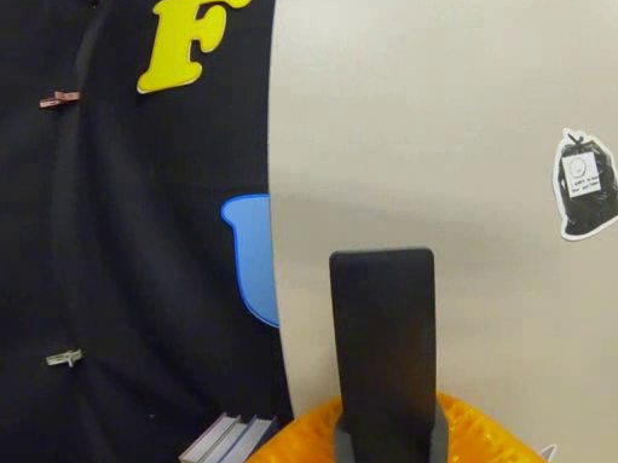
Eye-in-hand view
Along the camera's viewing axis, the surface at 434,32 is 142 mm out.
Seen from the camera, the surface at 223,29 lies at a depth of 694 mm.
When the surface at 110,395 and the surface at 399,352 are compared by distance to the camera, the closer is the surface at 399,352.
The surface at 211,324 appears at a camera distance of 735 mm.
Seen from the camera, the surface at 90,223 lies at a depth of 762 mm.
